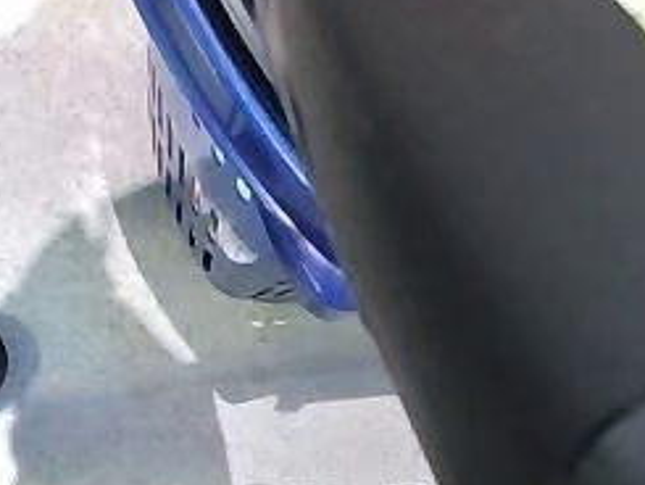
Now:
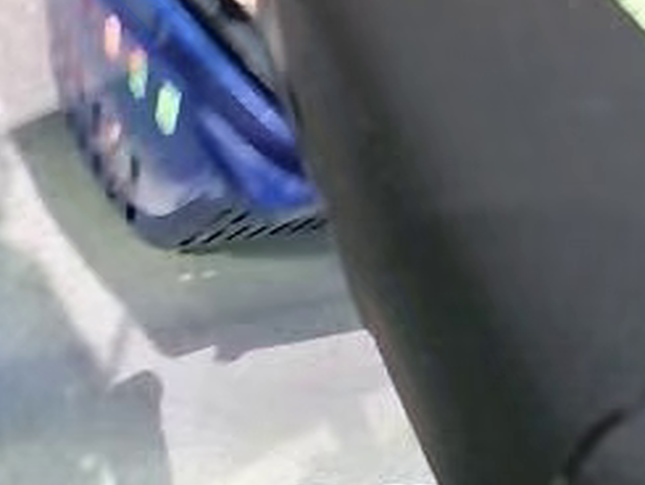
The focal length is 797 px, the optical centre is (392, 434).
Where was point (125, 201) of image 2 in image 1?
[202, 247]
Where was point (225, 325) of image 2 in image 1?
[288, 376]
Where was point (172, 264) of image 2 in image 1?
[243, 313]
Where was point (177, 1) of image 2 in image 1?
[255, 94]
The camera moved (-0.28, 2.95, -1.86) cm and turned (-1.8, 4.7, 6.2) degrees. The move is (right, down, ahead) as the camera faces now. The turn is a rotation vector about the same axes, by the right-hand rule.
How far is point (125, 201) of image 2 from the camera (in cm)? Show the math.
In image 1: (202, 247)
Lens distortion: small
Corrected for the turn = (202, 247) rotated by (1.8, -4.7, -6.2) degrees = (108, 241)
Disparity in y = 241 − 201 = 40 px
Pixels from centre = 241 − 434 = -193 px
Depth = (focal length × move down − pixels from centre × move ahead) / disparity = (797 × 2.95 − (-193) × (-1.86)) / 40 = (2351.15 − 358.98) / 40 = 1992.17 / 40 = 49.8 cm
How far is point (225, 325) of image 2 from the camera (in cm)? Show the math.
In image 1: (288, 376)
Lens distortion: small
Corrected for the turn = (288, 376) rotated by (1.8, -4.7, -6.2) degrees = (213, 365)
Disparity in y = 365 − 325 = 40 px
Pixels from centre = 365 − 434 = -69 px
Depth = (focal length × move down − pixels from centre × move ahead) / disparity = (797 × 2.95 − (-69) × (-1.86)) / 40 = (2351.15 − 128.34) / 40 = 2222.81 / 40 = 55.6 cm
